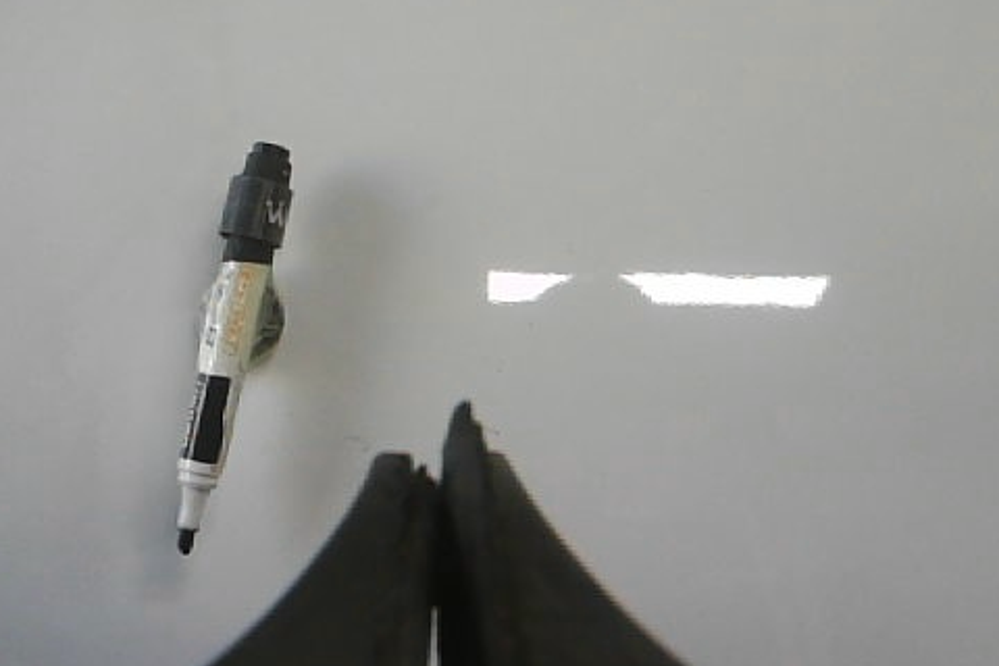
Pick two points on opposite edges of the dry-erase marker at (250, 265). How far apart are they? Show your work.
Physical size ≈ 11.4 cm
Edges: (217, 481), (270, 144)
Apparent size = √((270 − 217)² + (481 − 144)²) = 341 px
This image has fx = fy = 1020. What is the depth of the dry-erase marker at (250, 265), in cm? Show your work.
Depth = focal length × physical size / apparent size = 1020 × 11.4 / 341 = 34.1 cm
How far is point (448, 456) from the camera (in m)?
0.13
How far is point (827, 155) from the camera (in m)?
0.37
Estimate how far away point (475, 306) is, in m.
0.37
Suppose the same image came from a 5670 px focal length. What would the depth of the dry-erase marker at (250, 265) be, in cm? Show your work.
Depth = focal length × physical size / apparent size = 5670 × 11.4 / 341 = 189.6 cm
